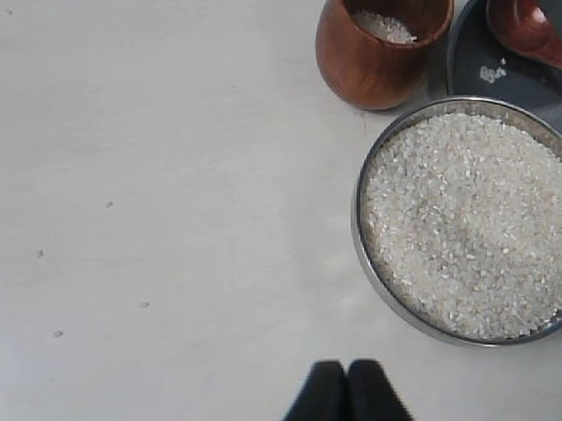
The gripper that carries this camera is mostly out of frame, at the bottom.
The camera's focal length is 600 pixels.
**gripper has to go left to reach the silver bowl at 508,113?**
no

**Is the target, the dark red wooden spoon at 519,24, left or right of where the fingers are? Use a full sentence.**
To line up with the dark red wooden spoon at 519,24, the gripper must shift right.

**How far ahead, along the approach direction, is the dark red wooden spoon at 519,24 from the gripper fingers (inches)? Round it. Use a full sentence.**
The remaining forward travel before the fingers are even with the dark red wooden spoon at 519,24 is 14in.

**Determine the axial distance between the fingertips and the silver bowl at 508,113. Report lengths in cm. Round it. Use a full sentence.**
Depth-wise, along the approach, the silver bowl at 508,113 lies in front of the fingers by 25cm.

